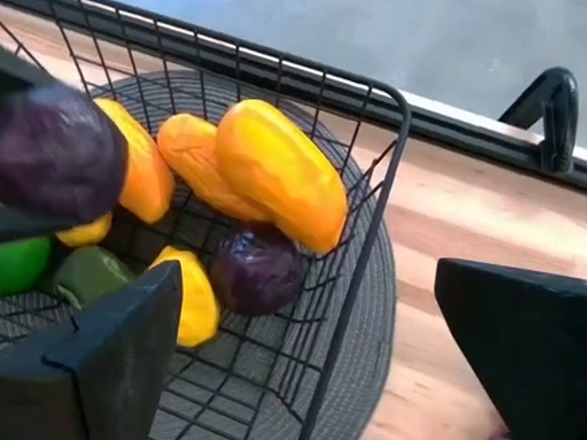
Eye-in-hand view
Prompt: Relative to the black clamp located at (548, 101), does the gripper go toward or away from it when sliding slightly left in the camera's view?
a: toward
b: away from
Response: b: away from

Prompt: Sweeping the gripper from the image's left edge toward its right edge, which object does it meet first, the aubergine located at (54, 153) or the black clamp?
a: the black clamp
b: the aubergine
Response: b: the aubergine

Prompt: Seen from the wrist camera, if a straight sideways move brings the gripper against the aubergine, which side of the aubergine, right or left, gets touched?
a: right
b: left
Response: a: right

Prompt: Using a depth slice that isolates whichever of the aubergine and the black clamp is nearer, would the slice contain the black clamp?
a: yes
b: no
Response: b: no

